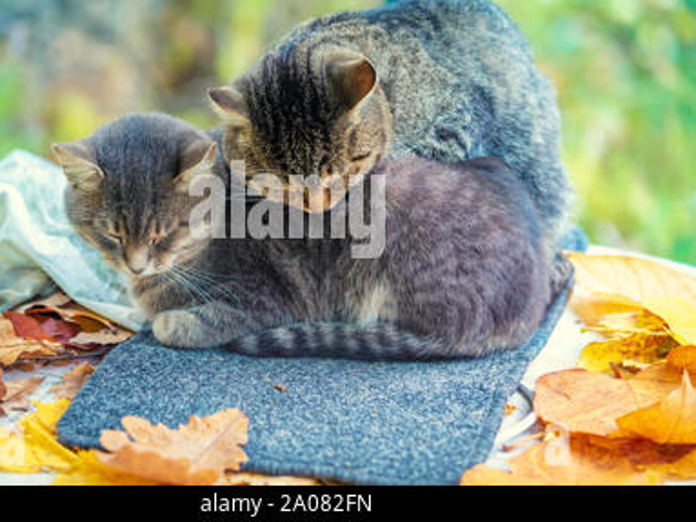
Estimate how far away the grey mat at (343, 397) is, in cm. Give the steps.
Edges: (57, 430), (520, 383)
Real span ≈ 30.6 cm
Apparent span = sqrt((520 - 57)^2 + (430 - 383)^2) = 465 px
Focal length ≈ 1500 px
Depth = focal length * real span / apparent span = 1500 * 30.6 / 465 = 98.7 cm
